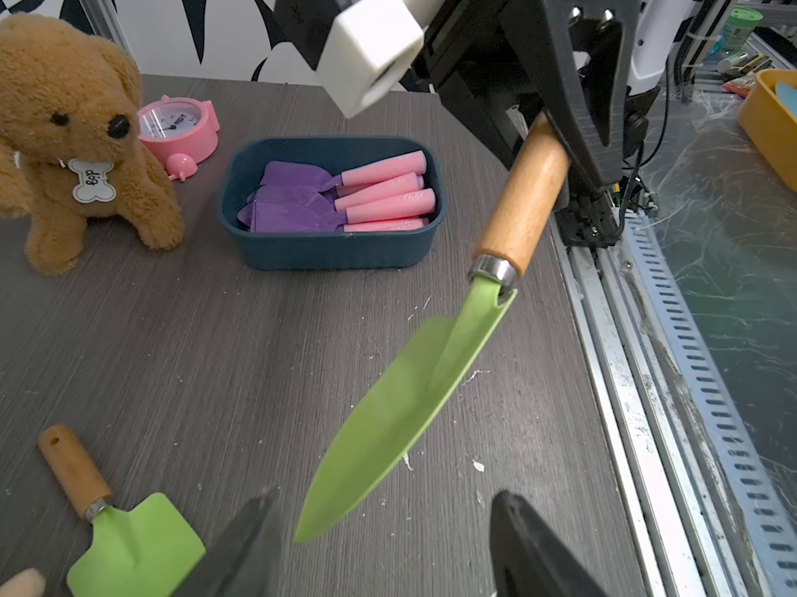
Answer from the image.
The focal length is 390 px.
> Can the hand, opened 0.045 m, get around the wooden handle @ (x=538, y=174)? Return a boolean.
true
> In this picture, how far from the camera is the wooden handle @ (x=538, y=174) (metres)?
0.155
